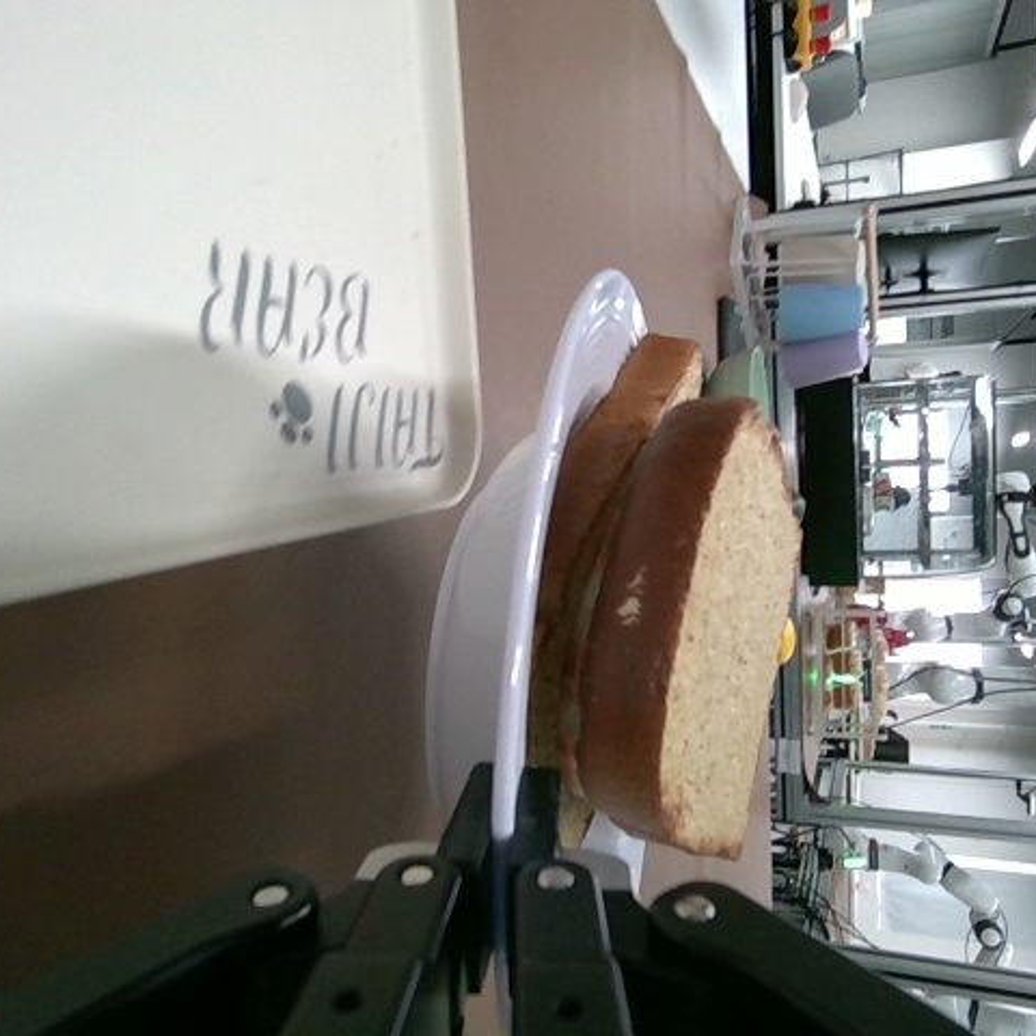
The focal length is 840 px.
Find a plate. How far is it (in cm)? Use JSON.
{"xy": [486, 598], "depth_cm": 17.0}
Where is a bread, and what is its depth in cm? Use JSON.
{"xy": [693, 603], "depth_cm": 15.9}
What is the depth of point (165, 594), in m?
0.211
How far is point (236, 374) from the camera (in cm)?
23.5
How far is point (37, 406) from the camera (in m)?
0.178
